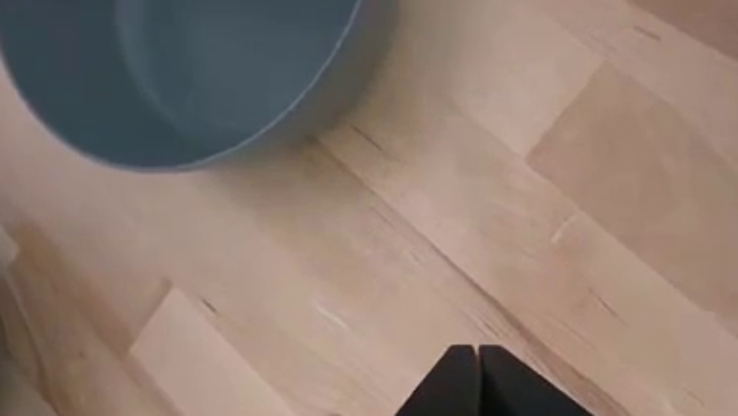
range to the surface at (614, 278) ... 22.6 cm
the surface at (402, 127) to the surface at (614, 278) dist ... 10.1 cm
which farther the surface at (175, 119) or the surface at (580, 135) ... the surface at (175, 119)
3D distance between the surface at (580, 135) and the surface at (42, 32) ... 21.8 cm
